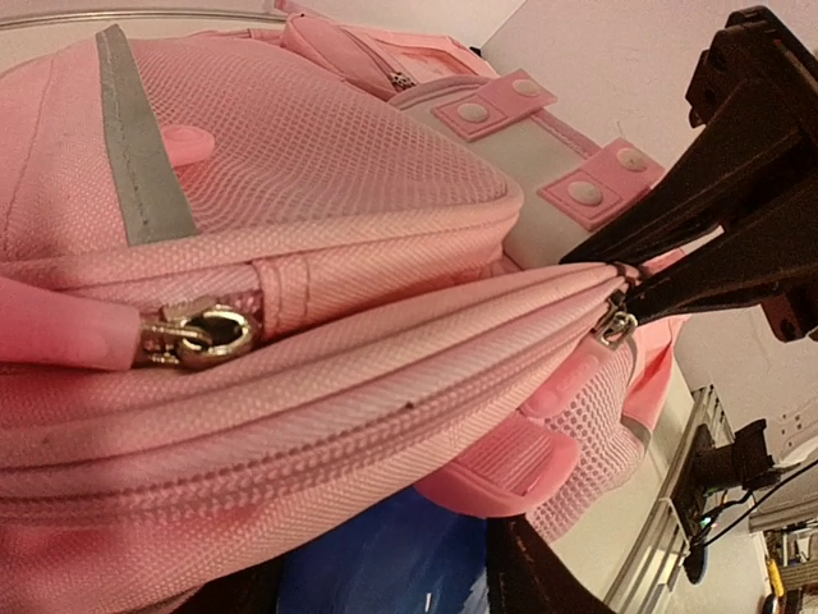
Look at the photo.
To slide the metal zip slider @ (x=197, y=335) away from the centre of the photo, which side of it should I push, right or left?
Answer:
right
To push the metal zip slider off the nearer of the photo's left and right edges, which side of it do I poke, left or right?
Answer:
right
